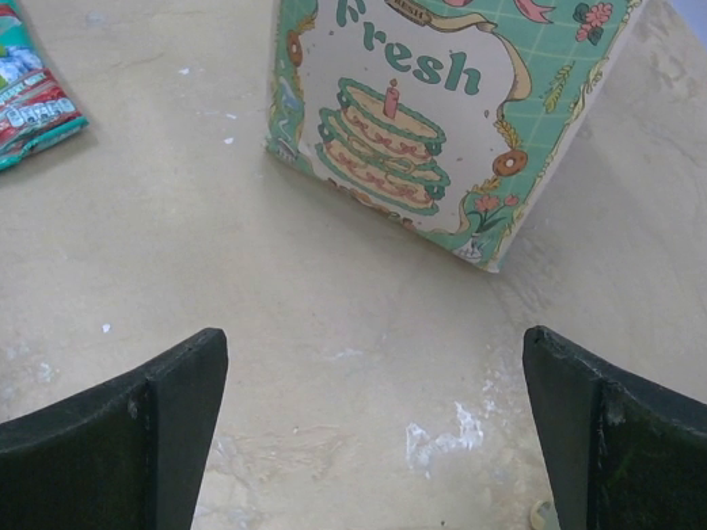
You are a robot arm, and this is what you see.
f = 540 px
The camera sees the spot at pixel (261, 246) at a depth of 39.7 centimetres.
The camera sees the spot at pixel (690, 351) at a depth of 41.4 centimetres.
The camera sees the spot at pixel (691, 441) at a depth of 6.8 centimetres.
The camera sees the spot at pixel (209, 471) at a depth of 34.3 centimetres.
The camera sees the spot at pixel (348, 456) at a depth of 35.7 centimetres.
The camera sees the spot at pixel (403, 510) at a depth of 35.0 centimetres.
